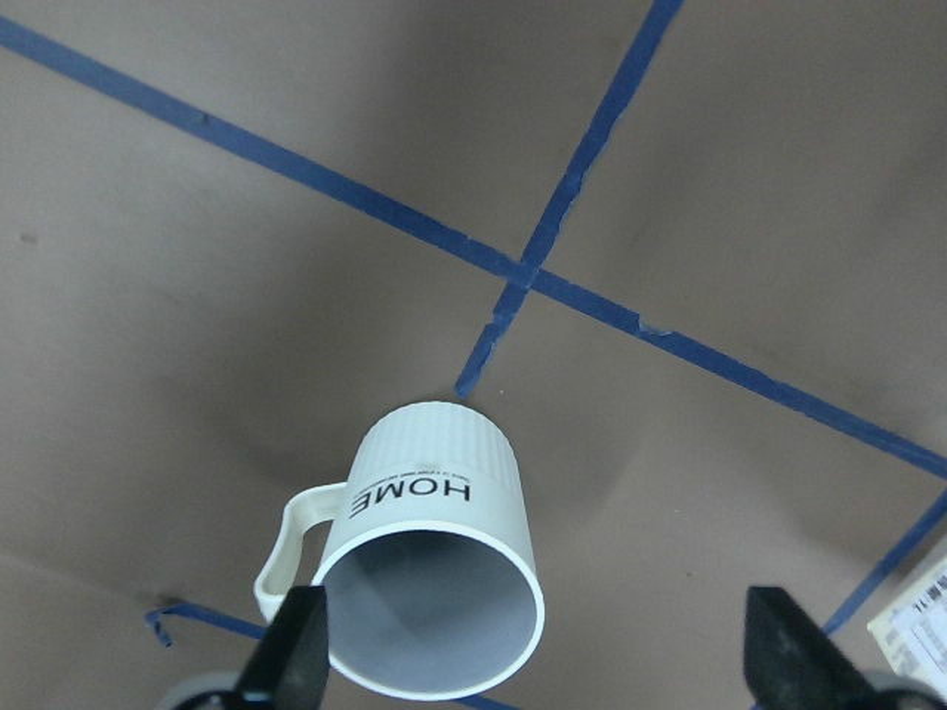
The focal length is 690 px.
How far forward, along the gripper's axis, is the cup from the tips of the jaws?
2.7 inches
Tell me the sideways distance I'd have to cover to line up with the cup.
left 1.1 inches
